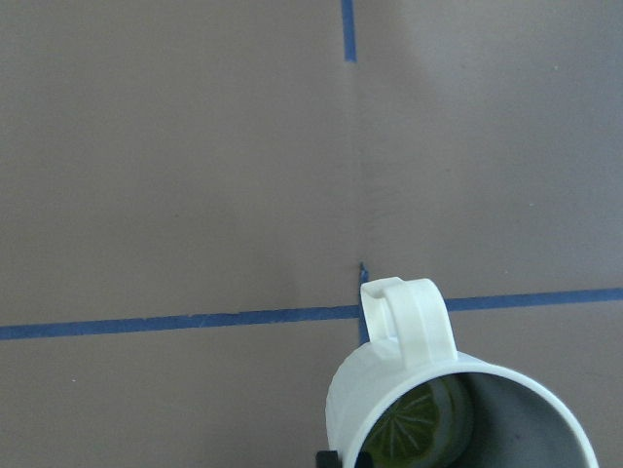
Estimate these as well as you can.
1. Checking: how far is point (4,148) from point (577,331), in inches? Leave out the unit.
18.4
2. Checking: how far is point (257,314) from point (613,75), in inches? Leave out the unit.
14.6
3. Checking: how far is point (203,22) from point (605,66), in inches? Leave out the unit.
13.7
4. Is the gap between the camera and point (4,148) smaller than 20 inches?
Yep.
